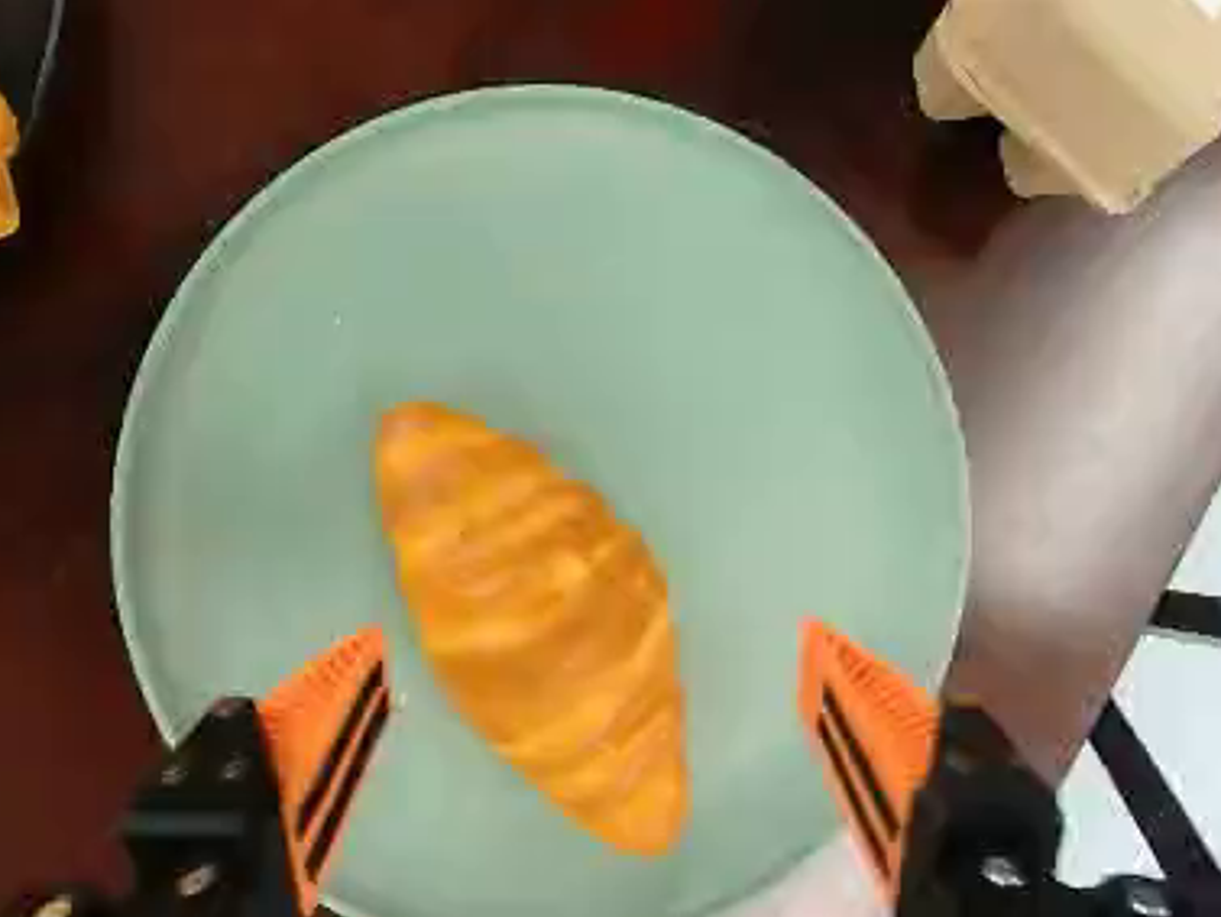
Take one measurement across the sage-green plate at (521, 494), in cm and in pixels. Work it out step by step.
Real span ≈ 25.1 cm
Endpoints: (260, 191), (822, 845)
Apparent span = √((822 - 260)² + (845 - 191)²) = 862 px
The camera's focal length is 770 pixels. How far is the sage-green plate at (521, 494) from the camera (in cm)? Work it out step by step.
Depth = focal length × real span / apparent span = 770 × 25.1 / 862 = 22.4 cm
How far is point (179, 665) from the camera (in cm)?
20.0
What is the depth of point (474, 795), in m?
0.226
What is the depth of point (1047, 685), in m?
0.283
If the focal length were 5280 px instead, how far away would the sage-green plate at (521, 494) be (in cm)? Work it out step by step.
Depth = focal length × real span / apparent span = 5280 × 25.1 / 862 = 153.7 cm
